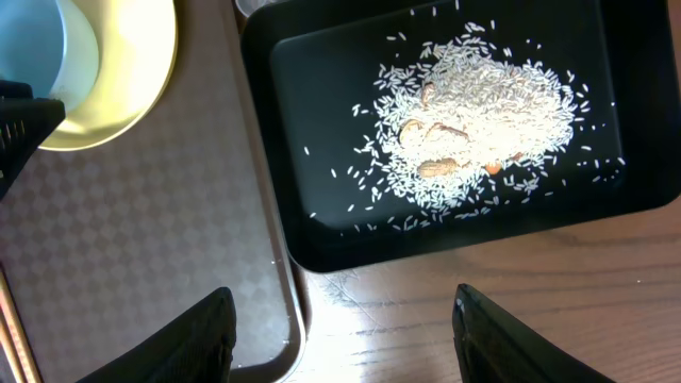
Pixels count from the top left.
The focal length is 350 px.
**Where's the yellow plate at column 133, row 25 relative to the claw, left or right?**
Relative to the gripper, the yellow plate at column 133, row 25 is on the left.

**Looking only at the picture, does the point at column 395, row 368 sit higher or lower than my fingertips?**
In the picture, the point at column 395, row 368 appears lower than the fingertips.

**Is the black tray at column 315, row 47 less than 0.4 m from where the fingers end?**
Yep.

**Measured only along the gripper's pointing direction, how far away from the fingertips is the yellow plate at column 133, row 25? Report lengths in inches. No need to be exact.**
Looking down the gripper's axis, the fingertips are behind the yellow plate at column 133, row 25 by 9 in.

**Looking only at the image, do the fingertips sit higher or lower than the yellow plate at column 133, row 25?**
The fingertips are lower in the image.

